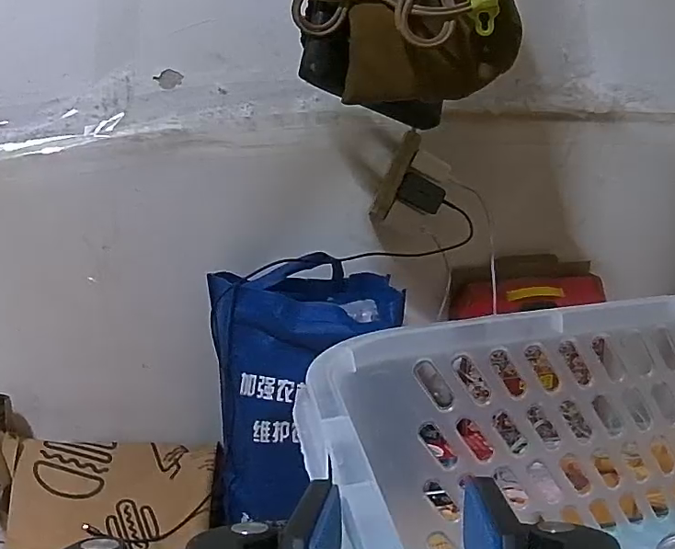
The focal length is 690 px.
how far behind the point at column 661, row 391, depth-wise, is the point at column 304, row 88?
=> 689 millimetres
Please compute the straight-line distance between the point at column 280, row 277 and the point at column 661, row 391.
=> 718 millimetres
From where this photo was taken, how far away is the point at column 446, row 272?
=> 1057 millimetres
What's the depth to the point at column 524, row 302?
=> 1057 millimetres
